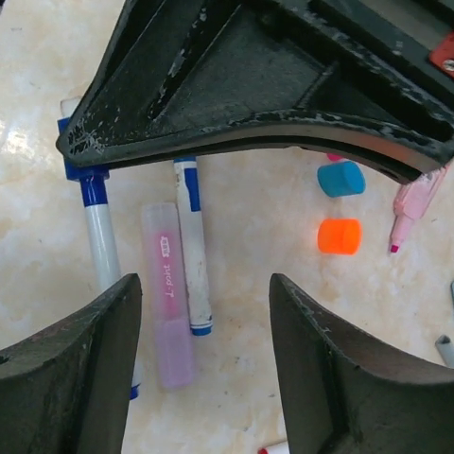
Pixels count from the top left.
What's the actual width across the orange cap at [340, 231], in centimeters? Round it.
Roughly 3 cm.

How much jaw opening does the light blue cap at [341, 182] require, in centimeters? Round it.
Roughly 3 cm.

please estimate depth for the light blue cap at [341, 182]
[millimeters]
Roughly 294 mm.

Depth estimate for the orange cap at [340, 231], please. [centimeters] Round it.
Roughly 29 cm.

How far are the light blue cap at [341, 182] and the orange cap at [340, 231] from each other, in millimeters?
Roughly 35 mm.

